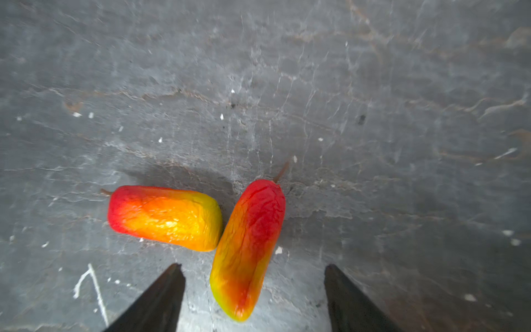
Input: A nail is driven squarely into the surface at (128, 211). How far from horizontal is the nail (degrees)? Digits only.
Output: 86
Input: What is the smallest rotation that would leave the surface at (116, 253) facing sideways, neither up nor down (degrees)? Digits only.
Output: 90
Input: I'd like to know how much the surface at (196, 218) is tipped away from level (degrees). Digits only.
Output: 17
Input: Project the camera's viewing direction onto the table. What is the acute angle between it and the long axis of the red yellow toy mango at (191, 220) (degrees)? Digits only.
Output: 73
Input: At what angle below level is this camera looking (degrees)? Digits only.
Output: 82
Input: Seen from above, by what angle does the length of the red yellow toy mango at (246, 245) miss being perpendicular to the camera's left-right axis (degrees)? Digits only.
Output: 25
